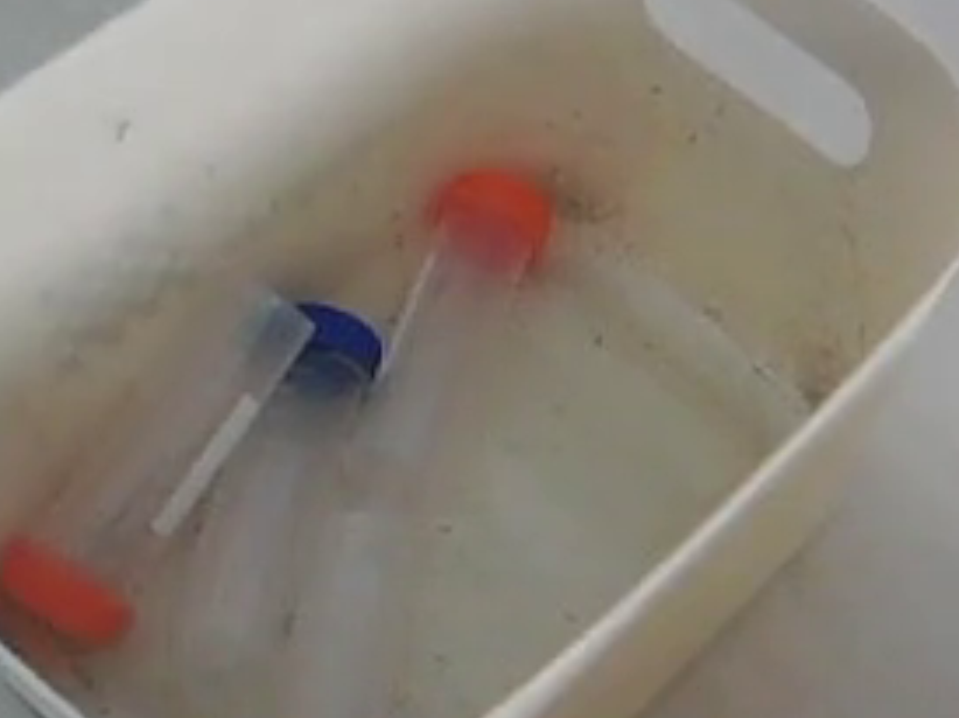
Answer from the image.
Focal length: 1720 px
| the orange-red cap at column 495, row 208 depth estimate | 52.2 centimeters |
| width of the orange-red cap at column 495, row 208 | 3.8 centimeters |
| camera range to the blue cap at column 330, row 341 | 48.1 centimeters |
